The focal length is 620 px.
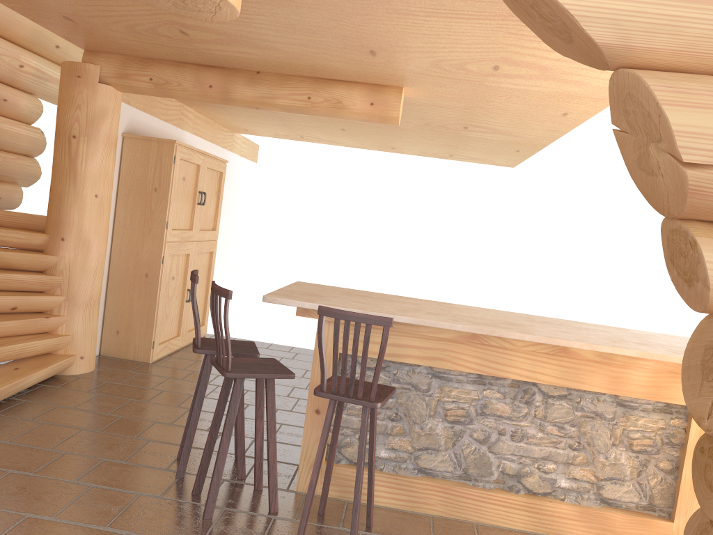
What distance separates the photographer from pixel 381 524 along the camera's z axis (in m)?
3.73

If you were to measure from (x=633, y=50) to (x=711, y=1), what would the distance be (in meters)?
0.28

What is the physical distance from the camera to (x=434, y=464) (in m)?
3.98

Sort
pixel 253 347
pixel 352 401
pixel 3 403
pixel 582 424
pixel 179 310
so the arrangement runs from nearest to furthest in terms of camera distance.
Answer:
pixel 352 401
pixel 582 424
pixel 253 347
pixel 3 403
pixel 179 310

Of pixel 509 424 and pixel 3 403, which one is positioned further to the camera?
pixel 3 403

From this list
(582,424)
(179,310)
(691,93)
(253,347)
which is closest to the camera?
(691,93)

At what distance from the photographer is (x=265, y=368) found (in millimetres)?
3652

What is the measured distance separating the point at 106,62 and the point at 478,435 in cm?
460

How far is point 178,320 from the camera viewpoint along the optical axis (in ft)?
24.4

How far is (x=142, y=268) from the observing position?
261 inches

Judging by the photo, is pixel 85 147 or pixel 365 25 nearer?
pixel 365 25

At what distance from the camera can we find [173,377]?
6234 millimetres

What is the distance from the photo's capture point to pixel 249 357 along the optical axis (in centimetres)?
388

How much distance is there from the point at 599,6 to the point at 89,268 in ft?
17.0

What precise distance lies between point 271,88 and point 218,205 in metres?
2.96

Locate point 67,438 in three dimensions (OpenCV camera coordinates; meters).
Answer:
(-2.05, 1.21, 4.37)

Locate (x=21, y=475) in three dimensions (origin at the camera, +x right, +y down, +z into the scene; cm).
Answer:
(-202, 126, 373)

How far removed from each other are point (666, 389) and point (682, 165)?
2.16 metres

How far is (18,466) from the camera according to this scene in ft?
12.6

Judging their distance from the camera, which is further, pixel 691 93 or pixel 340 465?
pixel 340 465

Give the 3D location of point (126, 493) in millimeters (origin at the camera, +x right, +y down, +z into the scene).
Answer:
(-1373, 1348, 3684)

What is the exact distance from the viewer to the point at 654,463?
3.90m

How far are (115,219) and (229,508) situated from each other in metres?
3.99
